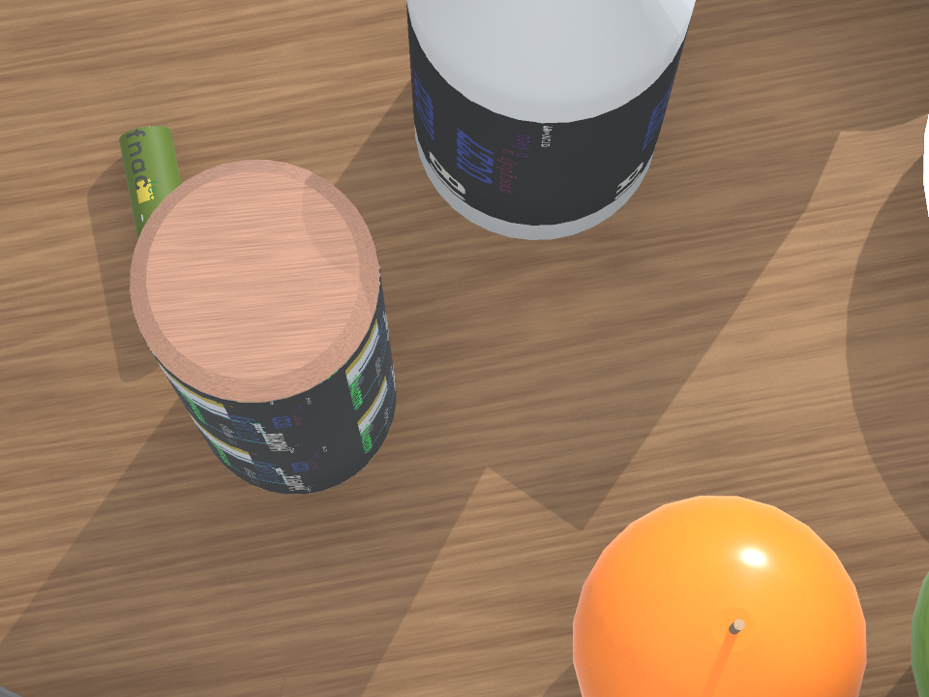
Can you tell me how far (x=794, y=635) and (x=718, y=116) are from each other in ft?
0.531

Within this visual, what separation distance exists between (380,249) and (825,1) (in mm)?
143

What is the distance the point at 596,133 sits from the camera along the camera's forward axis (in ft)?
1.752

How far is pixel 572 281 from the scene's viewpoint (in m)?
0.617

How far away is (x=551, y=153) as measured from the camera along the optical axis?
54.3 cm

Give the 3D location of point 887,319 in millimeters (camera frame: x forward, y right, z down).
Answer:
(615, 114, -8)

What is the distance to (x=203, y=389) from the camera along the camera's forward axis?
18.80 inches

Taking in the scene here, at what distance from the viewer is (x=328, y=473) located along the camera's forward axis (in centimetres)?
57.9

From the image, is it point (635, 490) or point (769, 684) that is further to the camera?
point (635, 490)

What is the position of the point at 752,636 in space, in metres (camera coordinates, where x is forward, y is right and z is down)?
(0.530, 0.067, 0.067)

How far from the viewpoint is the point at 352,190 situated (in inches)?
24.52

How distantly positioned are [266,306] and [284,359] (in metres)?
0.012

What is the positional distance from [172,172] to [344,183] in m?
0.047

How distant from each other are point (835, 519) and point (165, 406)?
0.181 metres

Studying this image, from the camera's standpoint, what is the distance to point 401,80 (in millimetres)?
630

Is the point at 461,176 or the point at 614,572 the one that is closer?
the point at 614,572

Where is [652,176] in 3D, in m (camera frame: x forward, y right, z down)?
(0.624, 0.051, -0.047)

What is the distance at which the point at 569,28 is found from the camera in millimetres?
490

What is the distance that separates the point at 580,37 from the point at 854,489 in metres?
0.172

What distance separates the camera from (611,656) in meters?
0.541

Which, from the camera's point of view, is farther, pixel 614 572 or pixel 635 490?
pixel 635 490
